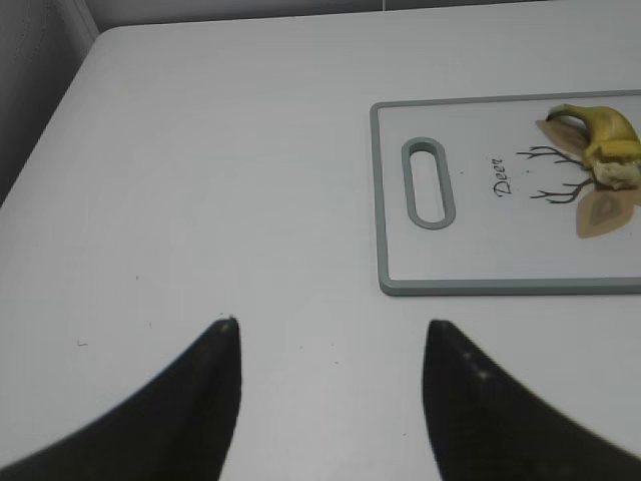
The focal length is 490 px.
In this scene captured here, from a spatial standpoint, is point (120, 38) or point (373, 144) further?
point (120, 38)

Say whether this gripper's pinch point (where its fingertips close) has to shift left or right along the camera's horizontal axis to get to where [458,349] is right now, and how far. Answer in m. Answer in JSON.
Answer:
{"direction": "right", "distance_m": 0.025}

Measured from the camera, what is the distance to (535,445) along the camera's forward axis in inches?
2.73

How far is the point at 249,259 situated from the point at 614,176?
31.6cm

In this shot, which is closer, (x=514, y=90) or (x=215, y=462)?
(x=215, y=462)

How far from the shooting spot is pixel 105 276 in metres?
0.41

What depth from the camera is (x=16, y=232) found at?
0.46m

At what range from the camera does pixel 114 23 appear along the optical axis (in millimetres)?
685

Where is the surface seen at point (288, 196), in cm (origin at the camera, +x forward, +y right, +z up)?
(45.2, -3.3, 2.6)

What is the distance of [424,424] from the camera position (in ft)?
1.04

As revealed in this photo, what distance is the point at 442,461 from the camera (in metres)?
0.10

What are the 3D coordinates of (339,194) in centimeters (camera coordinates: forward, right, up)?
(44.8, 1.3, 2.7)

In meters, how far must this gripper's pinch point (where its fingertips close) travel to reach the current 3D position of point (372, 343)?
0.24

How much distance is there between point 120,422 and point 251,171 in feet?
1.35

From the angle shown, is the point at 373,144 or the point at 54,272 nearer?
the point at 54,272

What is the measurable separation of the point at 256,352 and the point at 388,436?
0.11 meters

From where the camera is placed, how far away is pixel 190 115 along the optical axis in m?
0.54

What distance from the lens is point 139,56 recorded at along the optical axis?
2.055 feet

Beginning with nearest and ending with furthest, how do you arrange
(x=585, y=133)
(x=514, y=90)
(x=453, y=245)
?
(x=453, y=245)
(x=585, y=133)
(x=514, y=90)

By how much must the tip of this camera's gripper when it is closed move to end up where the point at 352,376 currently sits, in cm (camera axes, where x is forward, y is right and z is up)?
(22.1, 1.7, -7.3)

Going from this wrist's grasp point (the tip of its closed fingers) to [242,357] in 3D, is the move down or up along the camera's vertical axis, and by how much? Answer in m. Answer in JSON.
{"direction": "down", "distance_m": 0.064}

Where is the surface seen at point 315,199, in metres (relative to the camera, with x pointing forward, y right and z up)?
(0.447, -0.008, 0.023)

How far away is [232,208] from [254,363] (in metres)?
0.15

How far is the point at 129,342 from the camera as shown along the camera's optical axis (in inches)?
14.72

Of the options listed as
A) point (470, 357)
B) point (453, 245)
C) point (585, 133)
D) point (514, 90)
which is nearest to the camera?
point (470, 357)

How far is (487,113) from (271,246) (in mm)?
255
